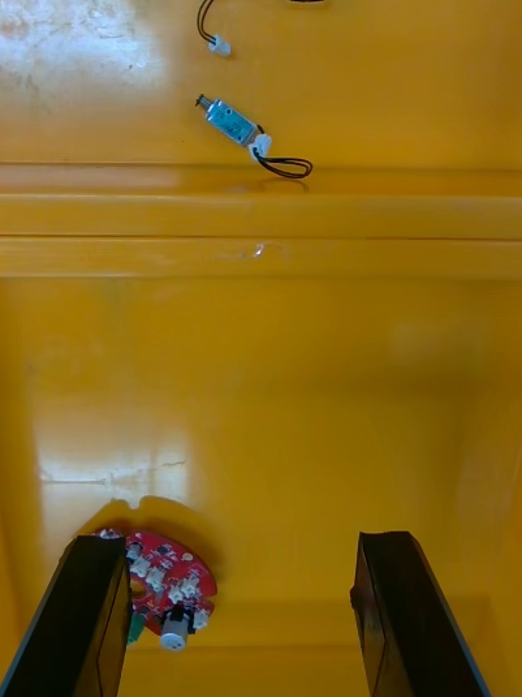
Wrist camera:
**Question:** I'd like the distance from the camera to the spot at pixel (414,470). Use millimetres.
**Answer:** 298 millimeters.

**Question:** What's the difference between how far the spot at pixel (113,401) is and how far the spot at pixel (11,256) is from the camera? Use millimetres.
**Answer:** 98 millimeters.

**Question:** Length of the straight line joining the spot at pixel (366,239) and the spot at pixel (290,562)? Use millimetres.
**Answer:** 222 millimeters.

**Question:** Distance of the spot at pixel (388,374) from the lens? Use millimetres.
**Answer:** 273 millimeters.

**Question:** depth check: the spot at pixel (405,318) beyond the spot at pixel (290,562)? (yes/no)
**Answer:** No.

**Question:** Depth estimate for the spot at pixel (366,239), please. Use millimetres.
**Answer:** 179 millimeters.

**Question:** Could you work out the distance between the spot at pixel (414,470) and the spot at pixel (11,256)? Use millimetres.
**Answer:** 237 millimeters.

